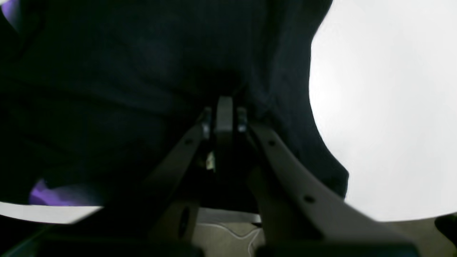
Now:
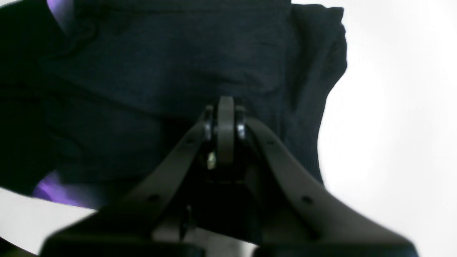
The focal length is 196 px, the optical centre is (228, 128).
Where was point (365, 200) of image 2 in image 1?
[331, 112]
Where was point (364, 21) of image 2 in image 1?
out of view
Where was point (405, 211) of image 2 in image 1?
[376, 118]
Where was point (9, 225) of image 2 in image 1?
out of view
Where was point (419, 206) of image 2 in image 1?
[393, 111]
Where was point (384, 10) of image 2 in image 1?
out of view
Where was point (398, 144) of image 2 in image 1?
[364, 43]
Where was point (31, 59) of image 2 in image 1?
out of view
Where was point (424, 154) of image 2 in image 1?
[396, 50]
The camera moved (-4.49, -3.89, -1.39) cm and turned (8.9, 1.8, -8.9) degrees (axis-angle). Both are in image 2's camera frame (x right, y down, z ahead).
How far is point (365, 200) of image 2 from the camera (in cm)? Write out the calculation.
Match in image 1: (331, 112)
Lens distortion: small
With the camera's turn undone = (331, 112) rotated by (-8.9, -1.8, 8.9) degrees = (323, 158)
Parallax in x = 323 - 365 = -42 px
Pixels from centre = 323 - 228 = 95 px
Depth = (focal length * move right - pixels from centre * move ahead) / parallax = (196 * (-4.49) - 95 * (-1.39)) / (-42) = (-880.04 - (-132.05)) / (-42) = -747.99 / (-42) = 17.8 cm
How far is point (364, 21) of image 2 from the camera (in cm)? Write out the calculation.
Match in image 1: out of view, so can't triangulate
Depth by eye: about 17.6 cm
